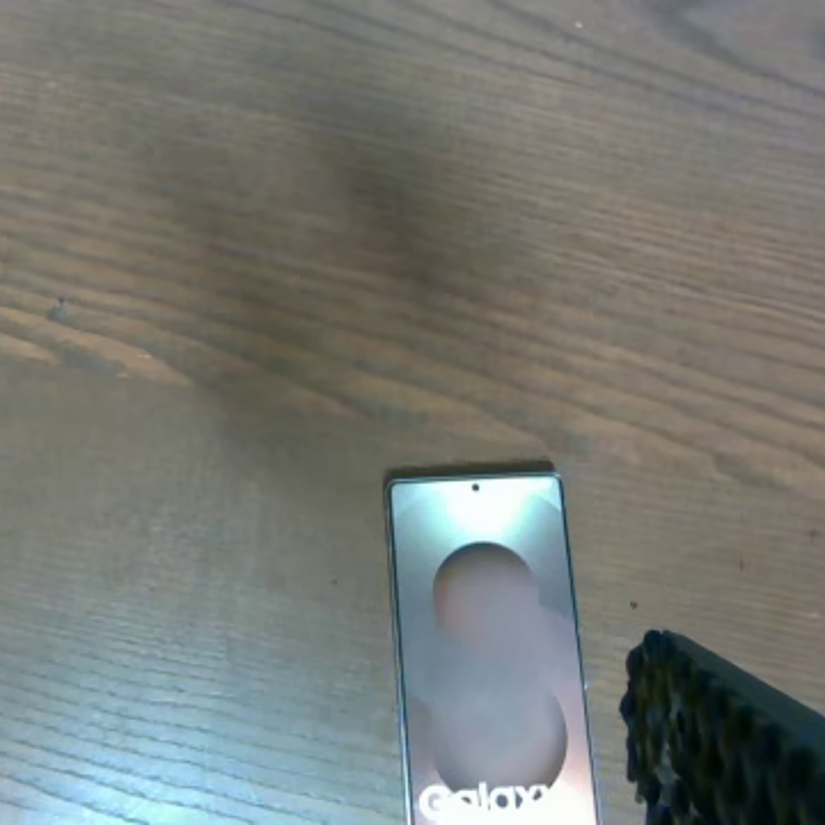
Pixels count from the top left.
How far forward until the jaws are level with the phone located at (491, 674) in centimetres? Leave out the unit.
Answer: 15.5
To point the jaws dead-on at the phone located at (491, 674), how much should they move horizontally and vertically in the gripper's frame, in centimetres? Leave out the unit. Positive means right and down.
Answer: (+7.6, +15.8)
